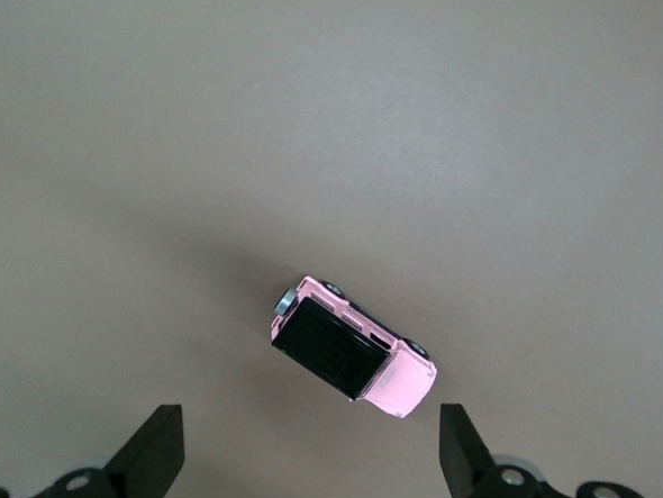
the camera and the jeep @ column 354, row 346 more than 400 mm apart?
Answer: No.
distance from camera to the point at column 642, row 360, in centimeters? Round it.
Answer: 33 cm.
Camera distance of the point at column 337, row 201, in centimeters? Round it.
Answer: 33 cm.
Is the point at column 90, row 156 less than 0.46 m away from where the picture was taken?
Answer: Yes.
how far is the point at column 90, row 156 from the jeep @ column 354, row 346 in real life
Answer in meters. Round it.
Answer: 0.24 m.
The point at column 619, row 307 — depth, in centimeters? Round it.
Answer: 33 cm.
